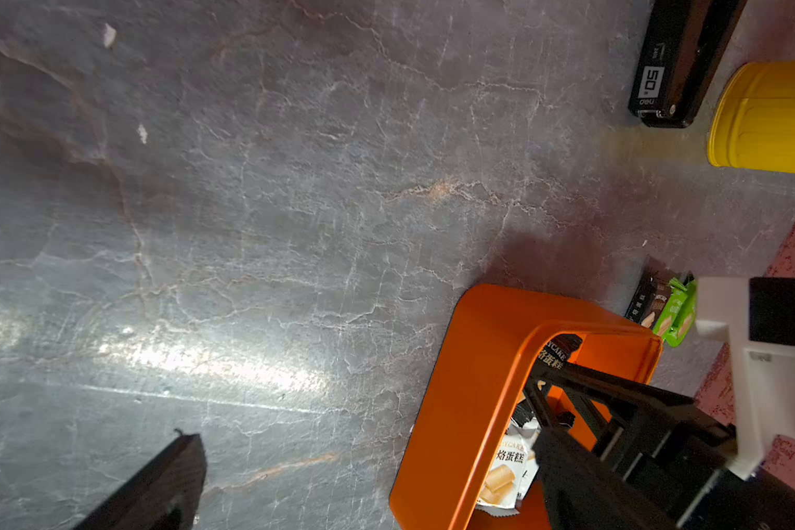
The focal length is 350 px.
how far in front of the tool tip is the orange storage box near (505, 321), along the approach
10.6 cm.
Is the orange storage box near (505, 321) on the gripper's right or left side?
Right.
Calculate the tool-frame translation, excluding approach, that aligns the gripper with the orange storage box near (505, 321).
Right: 7.9 cm; down: 4.1 cm.
